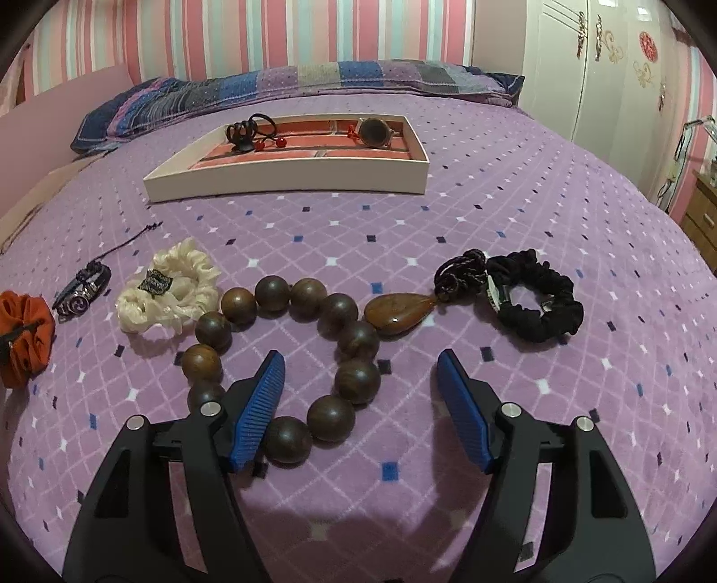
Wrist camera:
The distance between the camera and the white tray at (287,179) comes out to 25.1 centimeters.
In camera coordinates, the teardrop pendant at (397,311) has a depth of 13.7 centimeters.
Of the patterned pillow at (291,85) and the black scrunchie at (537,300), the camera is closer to the black scrunchie.
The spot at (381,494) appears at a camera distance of 8.3 centimeters.
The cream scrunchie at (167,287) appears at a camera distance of 14.3 centimeters.
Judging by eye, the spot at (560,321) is 11.8 centimeters from the camera.
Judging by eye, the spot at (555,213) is 23.7 centimeters from the camera.
